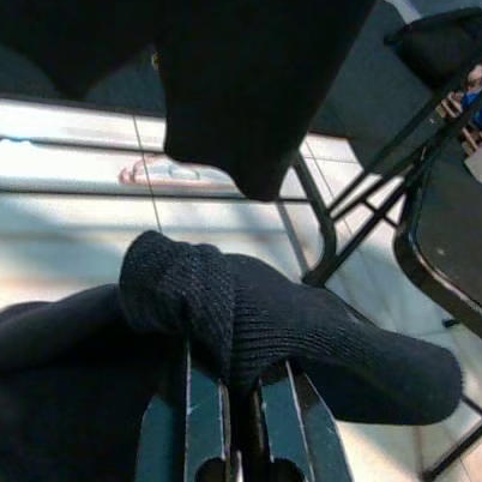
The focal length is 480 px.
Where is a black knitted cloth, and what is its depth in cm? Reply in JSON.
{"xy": [254, 319], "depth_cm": 8.4}
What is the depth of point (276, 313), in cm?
8.7
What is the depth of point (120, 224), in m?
1.045
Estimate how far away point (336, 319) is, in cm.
9.3
